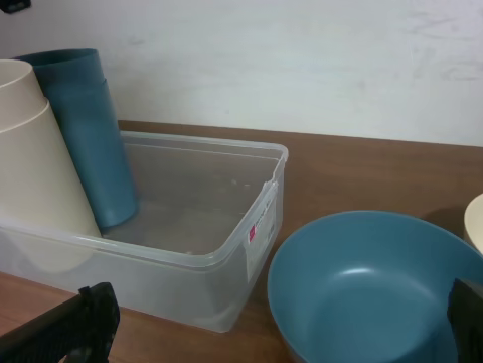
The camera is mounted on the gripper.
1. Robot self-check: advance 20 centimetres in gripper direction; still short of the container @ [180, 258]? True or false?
false
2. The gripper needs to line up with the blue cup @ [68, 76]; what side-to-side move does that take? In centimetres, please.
19.7 centimetres left or so.
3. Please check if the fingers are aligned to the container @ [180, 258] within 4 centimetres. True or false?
false
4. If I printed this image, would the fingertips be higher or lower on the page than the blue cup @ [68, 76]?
In the image, the fingertips appear lower than the blue cup @ [68, 76].
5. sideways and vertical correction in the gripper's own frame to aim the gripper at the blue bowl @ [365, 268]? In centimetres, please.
Go 8.5 centimetres right and 13.4 centimetres down.
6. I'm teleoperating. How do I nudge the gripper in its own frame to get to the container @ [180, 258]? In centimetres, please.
It's 6.6 centimetres left, 7.1 centimetres down and 11.0 centimetres forward.
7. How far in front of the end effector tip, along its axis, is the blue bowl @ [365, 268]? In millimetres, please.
I'd say 177 millimetres.
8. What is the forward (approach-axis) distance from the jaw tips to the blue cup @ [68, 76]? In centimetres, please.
24.8 centimetres from the fingertips.
